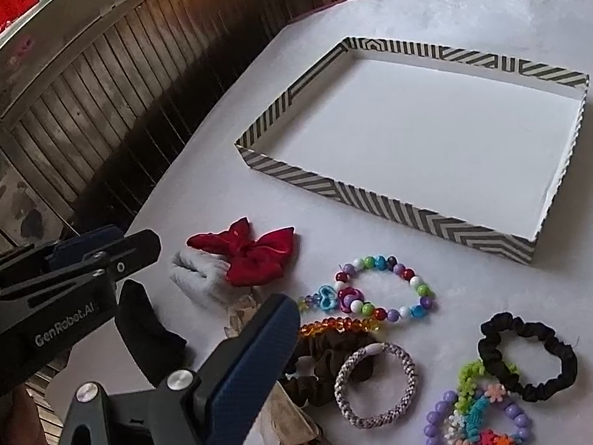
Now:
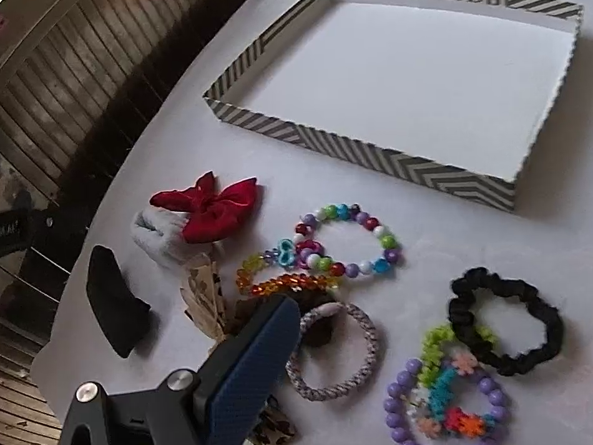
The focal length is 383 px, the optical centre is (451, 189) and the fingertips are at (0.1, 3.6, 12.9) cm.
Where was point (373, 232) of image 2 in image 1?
[409, 282]
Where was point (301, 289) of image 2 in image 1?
[346, 330]
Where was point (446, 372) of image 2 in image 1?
[479, 400]
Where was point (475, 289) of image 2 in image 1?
[501, 330]
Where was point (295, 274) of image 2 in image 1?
[340, 317]
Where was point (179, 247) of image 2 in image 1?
[223, 290]
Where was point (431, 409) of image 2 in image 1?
[466, 432]
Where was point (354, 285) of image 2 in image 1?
[392, 327]
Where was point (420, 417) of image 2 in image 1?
[456, 439]
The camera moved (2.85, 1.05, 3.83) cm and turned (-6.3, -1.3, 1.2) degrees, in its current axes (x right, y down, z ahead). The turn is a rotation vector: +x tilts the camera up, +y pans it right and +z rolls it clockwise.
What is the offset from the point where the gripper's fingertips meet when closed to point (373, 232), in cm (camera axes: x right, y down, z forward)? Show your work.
Same point in image 1: (409, 282)
Lens distortion: small
With the camera's turn undone = (409, 282) rotated by (6.3, 1.3, -1.2) degrees = (420, 239)
Parallax in x = 420 − 373 = 47 px
Pixels from centre = 420 − 451 = -31 px
Depth = (focal length × move right − pixels from centre × move ahead) ÷ parallax = (383 × 2.85 − (-31) × 3.83) ÷ 47 = (1091.55 − (-118.73)) ÷ 47 = 1210.28 ÷ 47 = 25.8 cm
Right of the camera = (x − centre x) × depth ÷ focal length = (373 − 451) × 25.8 ÷ 383 = -5.3 cm
Down from the camera = (y − centre y) × depth ÷ focal length = (232 − 189) × 25.8 ÷ 383 = 2.9 cm
Offset = (right, down, depth) − fingertips = (-5.3, 2.9, 25.8) − (0.1, 3.6, 12.9) = (-5.4, -0.7, 12.9) cm
Would closing now pinch that exact spot? no
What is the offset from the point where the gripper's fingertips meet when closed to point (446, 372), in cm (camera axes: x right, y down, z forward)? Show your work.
Same point in image 1: (479, 400)
Lens distortion: too large to triangulate
Depth by eye ≈ 19.1 cm
Right of the camera ≈ -0.3 cm
Down from the camera ≈ 9.9 cm
Offset = (right, down, depth) − fingertips = (-0.3, 9.9, 19.1) − (0.1, 3.6, 12.9) = (-0.4, 6.3, 6.2) cm
Would closing now pinch that exact spot? no
